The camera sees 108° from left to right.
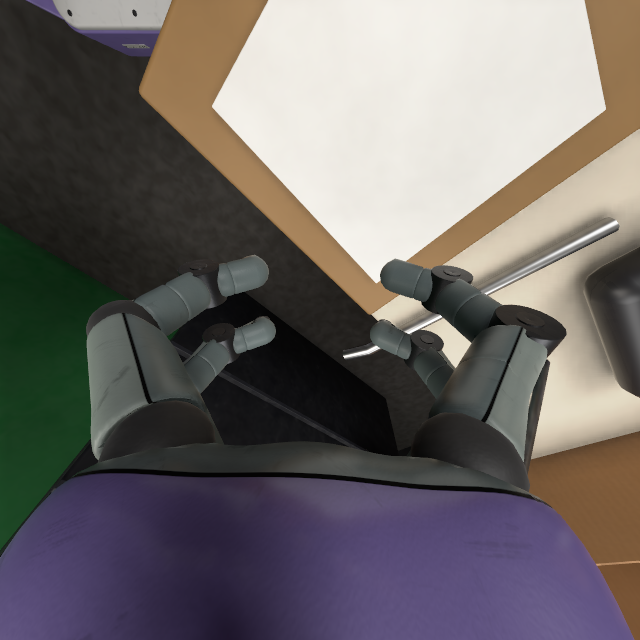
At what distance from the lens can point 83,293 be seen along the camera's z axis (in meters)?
1.00

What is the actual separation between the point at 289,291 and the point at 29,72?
1.00 metres

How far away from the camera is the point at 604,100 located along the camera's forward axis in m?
0.15

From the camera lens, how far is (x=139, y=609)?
0.070 feet

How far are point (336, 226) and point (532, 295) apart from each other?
0.709 feet

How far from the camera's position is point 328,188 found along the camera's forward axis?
0.18 metres

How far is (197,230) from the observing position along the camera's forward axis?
92.5cm

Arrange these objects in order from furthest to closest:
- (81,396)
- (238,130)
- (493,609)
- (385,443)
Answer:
(385,443) → (81,396) → (238,130) → (493,609)

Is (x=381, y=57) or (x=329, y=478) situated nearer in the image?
(x=329, y=478)

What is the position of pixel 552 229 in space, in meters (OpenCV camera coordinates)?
(0.200, -0.078, 0.200)

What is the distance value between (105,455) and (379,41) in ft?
0.71

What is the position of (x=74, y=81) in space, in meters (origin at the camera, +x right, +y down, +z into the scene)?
(-0.717, -0.697, 0.677)

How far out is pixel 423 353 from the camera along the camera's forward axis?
0.370ft

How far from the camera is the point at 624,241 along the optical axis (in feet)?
0.67

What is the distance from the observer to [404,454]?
1949 mm

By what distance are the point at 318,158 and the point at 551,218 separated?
0.20m

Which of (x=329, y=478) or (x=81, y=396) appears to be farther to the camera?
(x=81, y=396)

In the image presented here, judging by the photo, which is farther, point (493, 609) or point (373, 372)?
point (373, 372)

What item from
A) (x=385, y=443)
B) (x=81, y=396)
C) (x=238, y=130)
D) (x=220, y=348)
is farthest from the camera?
(x=385, y=443)

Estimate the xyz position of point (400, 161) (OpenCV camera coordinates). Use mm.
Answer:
(58, -114, 167)

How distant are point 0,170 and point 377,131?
4.584ft

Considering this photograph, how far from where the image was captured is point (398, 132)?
0.515ft

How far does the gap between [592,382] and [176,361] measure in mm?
489
